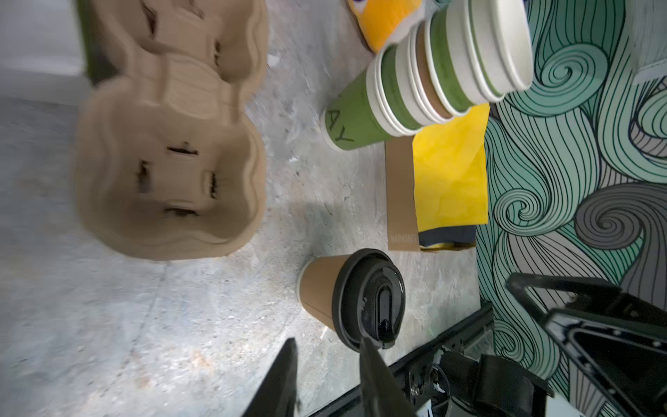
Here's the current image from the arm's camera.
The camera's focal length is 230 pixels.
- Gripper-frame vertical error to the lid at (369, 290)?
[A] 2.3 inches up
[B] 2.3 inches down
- [B] 2.3 inches down
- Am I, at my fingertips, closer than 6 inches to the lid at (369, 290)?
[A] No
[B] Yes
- [B] Yes
